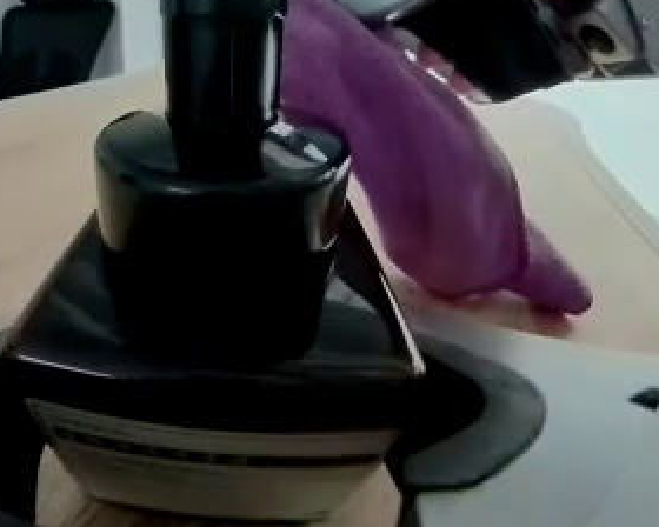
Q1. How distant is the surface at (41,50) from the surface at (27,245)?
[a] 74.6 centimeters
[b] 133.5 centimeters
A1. b

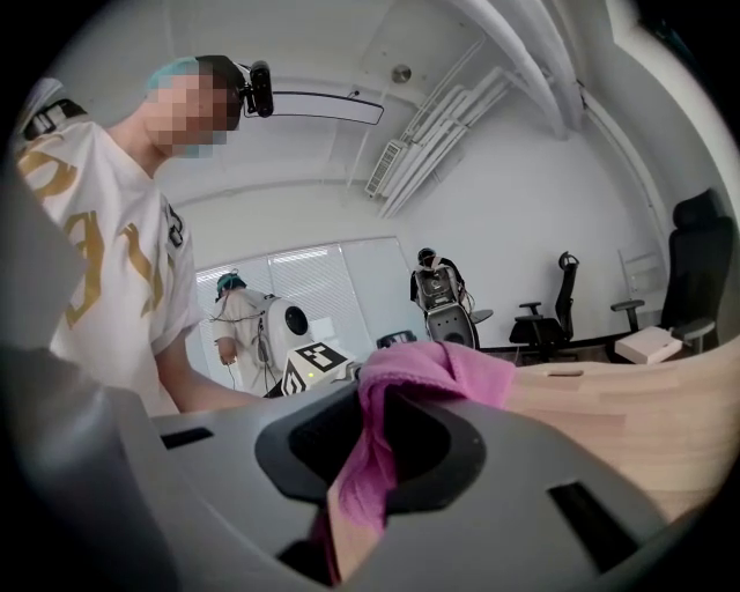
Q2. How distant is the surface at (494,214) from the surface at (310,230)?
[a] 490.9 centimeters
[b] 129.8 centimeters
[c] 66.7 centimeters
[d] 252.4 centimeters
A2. d

